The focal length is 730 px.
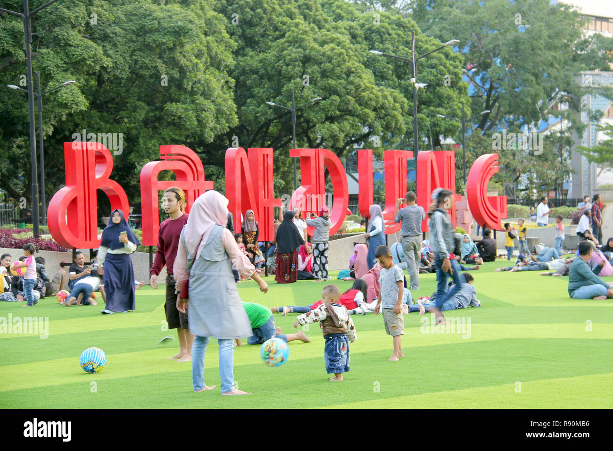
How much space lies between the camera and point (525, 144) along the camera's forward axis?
5147 cm

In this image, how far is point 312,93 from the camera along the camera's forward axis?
1497 inches

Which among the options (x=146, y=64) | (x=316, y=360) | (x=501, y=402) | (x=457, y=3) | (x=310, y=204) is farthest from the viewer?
(x=457, y=3)

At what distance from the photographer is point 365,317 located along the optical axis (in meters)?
12.0

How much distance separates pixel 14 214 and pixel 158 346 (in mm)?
27639

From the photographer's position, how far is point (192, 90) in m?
32.9

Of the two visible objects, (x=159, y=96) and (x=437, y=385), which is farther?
(x=159, y=96)

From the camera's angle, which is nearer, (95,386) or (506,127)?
(95,386)

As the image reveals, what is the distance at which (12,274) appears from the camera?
16.9m

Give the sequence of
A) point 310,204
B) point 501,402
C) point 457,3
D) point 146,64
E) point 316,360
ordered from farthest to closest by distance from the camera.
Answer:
1. point 457,3
2. point 146,64
3. point 310,204
4. point 316,360
5. point 501,402

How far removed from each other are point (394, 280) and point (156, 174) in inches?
476

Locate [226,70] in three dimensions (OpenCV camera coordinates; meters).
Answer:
(-4.01, -7.75, 36.69)

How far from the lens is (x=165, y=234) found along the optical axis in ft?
27.6

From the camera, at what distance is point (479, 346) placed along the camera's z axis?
8.71 metres

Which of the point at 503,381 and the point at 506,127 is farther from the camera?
the point at 506,127

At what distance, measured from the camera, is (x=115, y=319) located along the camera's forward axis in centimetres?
1270

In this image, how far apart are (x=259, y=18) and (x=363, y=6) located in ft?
55.3

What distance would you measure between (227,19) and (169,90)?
305 inches

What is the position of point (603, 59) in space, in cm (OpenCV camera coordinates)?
(2295, -1282, 5650)

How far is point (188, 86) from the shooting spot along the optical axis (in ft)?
106

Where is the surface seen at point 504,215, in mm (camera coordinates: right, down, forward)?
(6958, -339, 25641)

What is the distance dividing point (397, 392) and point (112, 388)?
8.76 feet

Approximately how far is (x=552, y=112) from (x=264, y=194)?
3713cm
